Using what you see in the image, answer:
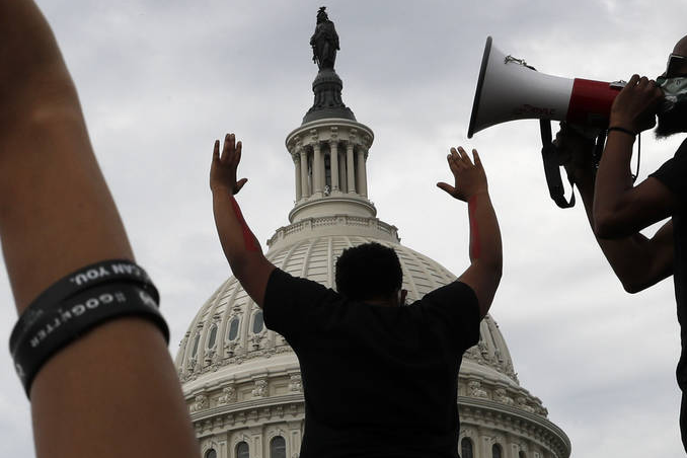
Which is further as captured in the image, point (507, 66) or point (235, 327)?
point (235, 327)

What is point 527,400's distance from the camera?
77942mm

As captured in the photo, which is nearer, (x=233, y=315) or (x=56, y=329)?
(x=56, y=329)

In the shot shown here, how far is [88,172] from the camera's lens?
1.63m

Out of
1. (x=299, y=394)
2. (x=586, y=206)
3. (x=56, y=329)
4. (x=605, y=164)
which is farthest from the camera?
(x=299, y=394)

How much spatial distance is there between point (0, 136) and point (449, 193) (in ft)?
14.5

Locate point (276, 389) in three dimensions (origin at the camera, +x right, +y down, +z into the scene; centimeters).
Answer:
(-349, 831, 7196)

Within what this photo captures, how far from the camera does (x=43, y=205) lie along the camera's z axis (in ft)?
5.30

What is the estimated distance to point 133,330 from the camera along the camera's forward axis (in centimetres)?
157

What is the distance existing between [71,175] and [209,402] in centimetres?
7264

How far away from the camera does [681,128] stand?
4924 millimetres

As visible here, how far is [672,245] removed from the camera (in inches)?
212

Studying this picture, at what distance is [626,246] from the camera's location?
17.4ft

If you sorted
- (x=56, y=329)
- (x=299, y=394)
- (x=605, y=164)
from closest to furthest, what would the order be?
1. (x=56, y=329)
2. (x=605, y=164)
3. (x=299, y=394)

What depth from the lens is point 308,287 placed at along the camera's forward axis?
470 centimetres

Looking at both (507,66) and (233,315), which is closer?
(507,66)

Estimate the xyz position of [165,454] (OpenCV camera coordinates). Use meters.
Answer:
(-0.19, 0.24, 1.49)

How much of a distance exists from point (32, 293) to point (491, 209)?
4089 millimetres

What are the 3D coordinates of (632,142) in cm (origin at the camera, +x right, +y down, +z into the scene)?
(95, -29, 462)

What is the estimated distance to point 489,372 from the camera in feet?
254

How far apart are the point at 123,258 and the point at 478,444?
7319 centimetres

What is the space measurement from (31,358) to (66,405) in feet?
0.26
